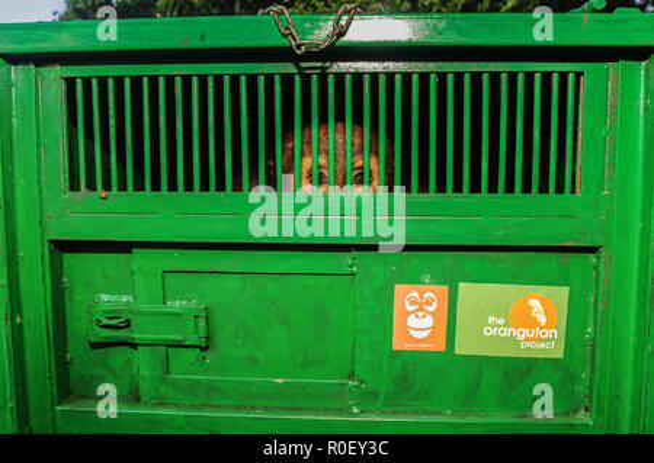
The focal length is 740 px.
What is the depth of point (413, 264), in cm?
126.8
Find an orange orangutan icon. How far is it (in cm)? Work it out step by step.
Location: (420, 317)
Edges: (416, 349), (425, 285)
Apparent size = sqrt((425 - 416)**2 + (349 - 285)**2) = 65 px
Actual size ~ 11.1 cm
Distance from the camera = focal length * actual size / apparent size = 740 * 11.1 / 65 = 126.4 cm
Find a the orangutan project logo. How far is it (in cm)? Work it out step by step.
Location: (510, 320)
Edges: (458, 320), (564, 321)
Apparent size = sqrt((564 - 458)**2 + (321 - 320)**2) = 106 px
Actual size ~ 18.1 cm
Distance from the camera = focal length * actual size / apparent size = 740 * 18.1 / 106 = 126.4 cm
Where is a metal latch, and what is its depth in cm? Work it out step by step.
Location: (148, 324)
Edges: (89, 321), (208, 327)
Apparent size = sqrt((208 - 89)**2 + (327 - 321)**2) = 119 px
Actual size ~ 20.8 cm
Distance from the camera = focal length * actual size / apparent size = 740 * 20.8 / 119 = 129.3 cm
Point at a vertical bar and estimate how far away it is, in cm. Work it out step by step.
Location: (554, 135)
Edges: (551, 193), (555, 73)
Apparent size = sqrt((555 - 551)**2 + (193 - 73)**2) = 120 px
Actual size ~ 20.0 cm
Distance from the camera = focal length * actual size / apparent size = 740 * 20.0 / 120 = 123.3 cm
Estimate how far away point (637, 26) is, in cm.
119.3
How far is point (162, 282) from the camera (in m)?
1.30
